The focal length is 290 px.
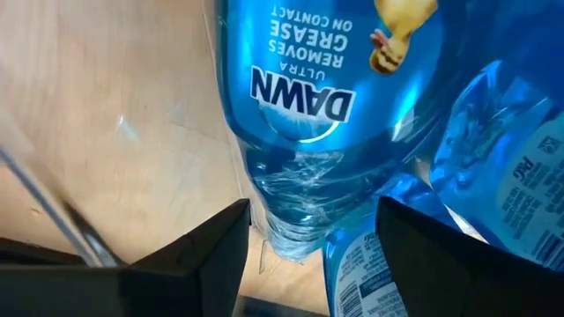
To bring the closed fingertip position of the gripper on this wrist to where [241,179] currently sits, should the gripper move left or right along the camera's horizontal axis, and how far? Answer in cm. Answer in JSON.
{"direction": "left", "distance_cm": 3.3}

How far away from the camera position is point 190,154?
0.144 m

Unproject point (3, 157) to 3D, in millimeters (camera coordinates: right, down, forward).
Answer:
(-153, -2, 154)

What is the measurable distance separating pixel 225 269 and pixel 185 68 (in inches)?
3.12

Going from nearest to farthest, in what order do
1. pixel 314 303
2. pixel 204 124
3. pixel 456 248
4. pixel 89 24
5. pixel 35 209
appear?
pixel 456 248 → pixel 89 24 → pixel 204 124 → pixel 35 209 → pixel 314 303

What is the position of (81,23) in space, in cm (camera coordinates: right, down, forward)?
(-7.5, -5.1, 10.4)

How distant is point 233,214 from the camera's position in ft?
0.290

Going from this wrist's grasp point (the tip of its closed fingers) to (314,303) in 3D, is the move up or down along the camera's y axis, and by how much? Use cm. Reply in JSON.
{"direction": "down", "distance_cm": 10.0}

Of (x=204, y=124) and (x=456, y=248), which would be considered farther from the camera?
(x=204, y=124)

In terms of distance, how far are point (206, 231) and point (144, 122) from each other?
8.0cm

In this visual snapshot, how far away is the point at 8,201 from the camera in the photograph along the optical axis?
0.580 ft

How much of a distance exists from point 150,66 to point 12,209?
154 mm

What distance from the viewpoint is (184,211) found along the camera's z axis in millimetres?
175

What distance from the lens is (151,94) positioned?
0.401 ft

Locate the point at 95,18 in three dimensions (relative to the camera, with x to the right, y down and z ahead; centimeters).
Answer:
(-6.9, -5.2, 10.3)

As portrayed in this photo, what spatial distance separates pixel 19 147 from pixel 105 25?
9.5 cm

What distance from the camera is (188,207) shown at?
0.564 ft

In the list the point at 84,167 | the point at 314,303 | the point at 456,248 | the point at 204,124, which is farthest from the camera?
the point at 314,303

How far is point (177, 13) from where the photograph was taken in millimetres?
100

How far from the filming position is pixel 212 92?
0.392 feet

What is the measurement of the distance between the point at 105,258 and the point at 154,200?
0.254ft

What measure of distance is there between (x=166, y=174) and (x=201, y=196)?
23mm

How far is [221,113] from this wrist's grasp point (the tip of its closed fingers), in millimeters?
57

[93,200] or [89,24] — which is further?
[93,200]

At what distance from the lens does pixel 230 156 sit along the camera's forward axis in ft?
0.468

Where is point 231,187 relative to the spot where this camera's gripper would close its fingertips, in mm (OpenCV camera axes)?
(-39, -3, 49)

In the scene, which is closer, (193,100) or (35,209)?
(193,100)
